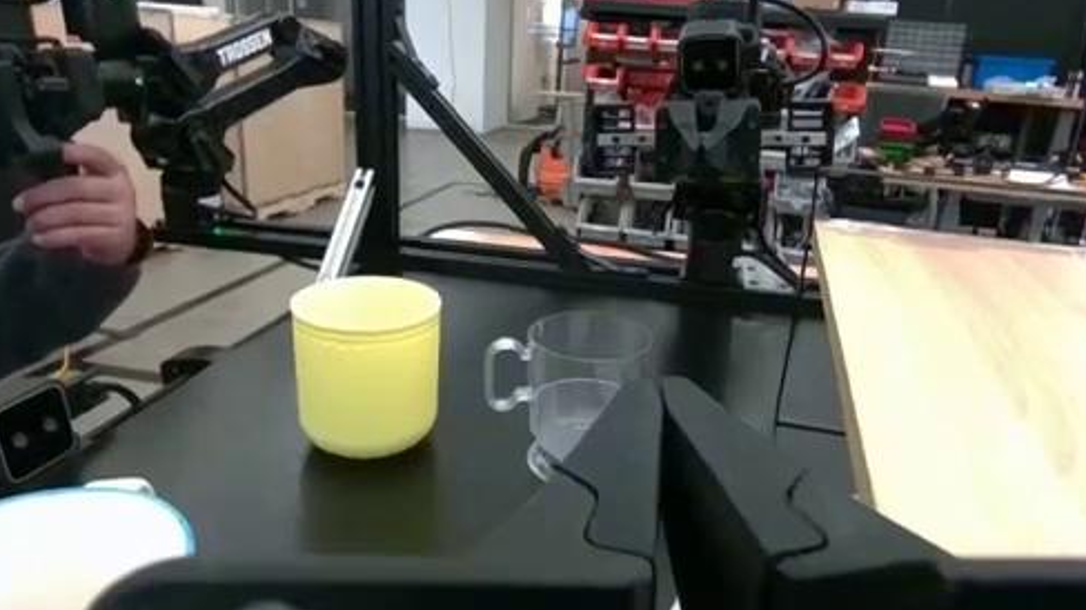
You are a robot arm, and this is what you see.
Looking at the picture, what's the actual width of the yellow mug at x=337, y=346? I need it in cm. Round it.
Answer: I'd estimate 8 cm.
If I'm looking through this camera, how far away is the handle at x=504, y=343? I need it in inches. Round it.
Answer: The camera is 16 in from the handle at x=504, y=343.
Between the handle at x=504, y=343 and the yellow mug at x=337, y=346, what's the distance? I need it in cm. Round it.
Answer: About 9 cm, straight-line.
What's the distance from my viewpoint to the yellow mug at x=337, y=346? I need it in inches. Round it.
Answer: Estimated at 16 in.
